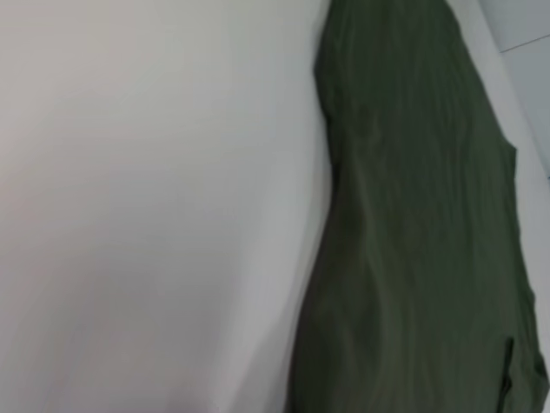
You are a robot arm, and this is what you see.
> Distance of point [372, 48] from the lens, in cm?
Roughly 40.6 cm.
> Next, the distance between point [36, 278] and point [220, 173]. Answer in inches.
Roughly 3.7 in.
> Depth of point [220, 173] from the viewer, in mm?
Roughly 220 mm.
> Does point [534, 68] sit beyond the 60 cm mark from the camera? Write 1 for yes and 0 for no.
1
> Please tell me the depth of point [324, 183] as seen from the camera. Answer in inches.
Roughly 11.8 in.
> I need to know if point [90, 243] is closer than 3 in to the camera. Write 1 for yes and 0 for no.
0
